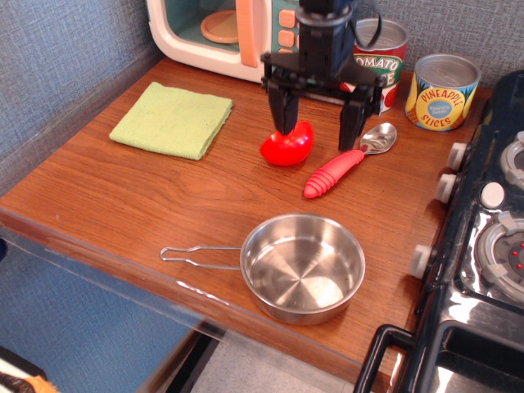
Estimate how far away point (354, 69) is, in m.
0.38
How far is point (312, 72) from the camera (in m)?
0.38
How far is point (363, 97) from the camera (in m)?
0.37
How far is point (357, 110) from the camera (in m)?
0.37
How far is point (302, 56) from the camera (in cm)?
36.9
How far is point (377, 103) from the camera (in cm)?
37.5
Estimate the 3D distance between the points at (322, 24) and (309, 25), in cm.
0.9
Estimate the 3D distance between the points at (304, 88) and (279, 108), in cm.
2.7
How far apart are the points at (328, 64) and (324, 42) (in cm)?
1.7
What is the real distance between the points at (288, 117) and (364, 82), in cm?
8.2
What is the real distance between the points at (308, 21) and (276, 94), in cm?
7.5
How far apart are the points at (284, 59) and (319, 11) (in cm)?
6.0
